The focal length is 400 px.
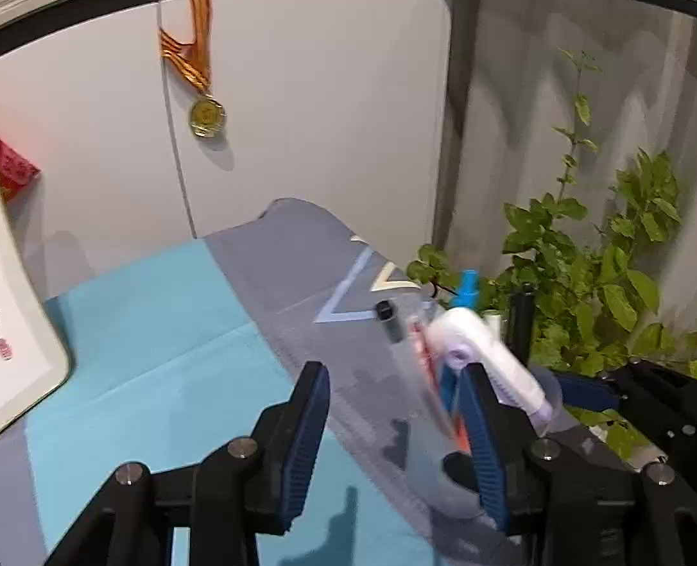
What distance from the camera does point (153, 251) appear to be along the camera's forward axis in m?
0.625

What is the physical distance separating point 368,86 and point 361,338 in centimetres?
51.0

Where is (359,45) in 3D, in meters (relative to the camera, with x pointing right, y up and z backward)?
(0.007, 0.410, -0.593)

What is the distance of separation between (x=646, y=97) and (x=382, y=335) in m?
0.552

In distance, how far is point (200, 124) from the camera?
539 millimetres

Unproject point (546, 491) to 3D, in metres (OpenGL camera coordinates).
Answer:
(0.037, -0.042, -0.062)

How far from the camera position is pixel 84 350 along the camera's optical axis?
0.322 metres

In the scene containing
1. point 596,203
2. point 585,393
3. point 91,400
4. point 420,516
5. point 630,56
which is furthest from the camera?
point 596,203

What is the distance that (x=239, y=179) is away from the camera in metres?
0.638

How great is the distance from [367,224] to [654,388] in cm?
71.2

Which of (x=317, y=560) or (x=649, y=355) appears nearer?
(x=317, y=560)

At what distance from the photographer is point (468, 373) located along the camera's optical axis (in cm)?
10.8

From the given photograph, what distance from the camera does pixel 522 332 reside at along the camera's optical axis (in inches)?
7.03

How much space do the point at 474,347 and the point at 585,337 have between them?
1.579 feet

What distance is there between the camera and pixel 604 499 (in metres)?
0.056

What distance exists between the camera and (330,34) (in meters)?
0.561

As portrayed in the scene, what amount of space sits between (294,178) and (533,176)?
45.5 centimetres

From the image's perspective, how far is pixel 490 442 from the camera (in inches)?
3.16

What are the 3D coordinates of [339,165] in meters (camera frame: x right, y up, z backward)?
(-0.019, 0.221, -0.719)

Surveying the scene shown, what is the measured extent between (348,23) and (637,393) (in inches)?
25.88

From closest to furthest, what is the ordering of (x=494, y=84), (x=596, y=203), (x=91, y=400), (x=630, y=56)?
(x=91, y=400), (x=630, y=56), (x=596, y=203), (x=494, y=84)

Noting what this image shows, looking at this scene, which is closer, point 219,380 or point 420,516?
point 420,516

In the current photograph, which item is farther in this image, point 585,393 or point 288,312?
point 288,312
